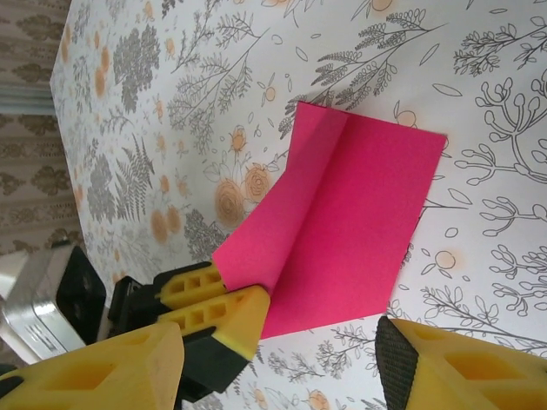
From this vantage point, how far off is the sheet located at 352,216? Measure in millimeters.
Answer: About 184 mm
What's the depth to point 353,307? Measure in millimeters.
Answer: About 199 mm
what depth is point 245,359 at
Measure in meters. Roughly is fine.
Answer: About 0.19 m
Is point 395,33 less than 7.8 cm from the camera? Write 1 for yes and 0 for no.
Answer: 0
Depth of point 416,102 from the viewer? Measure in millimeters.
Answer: About 159 mm
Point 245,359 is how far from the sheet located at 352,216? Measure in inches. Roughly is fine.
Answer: About 4 in
